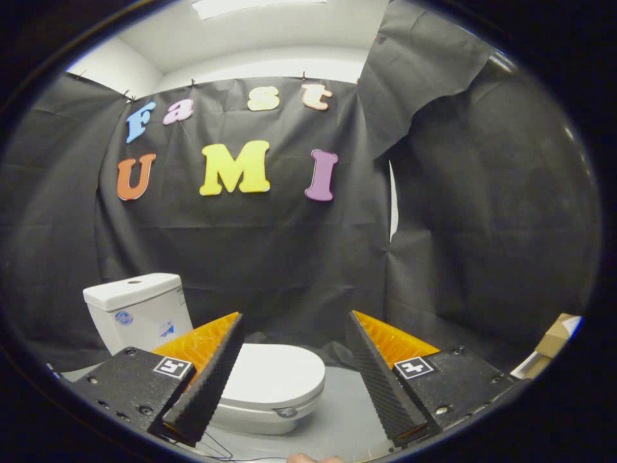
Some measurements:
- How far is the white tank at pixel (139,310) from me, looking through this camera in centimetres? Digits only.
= 40.3
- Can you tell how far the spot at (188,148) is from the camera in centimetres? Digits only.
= 102.8
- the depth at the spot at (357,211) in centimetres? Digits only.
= 112.3
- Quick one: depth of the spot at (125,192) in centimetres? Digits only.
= 96.2
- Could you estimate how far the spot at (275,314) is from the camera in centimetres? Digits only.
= 114.2
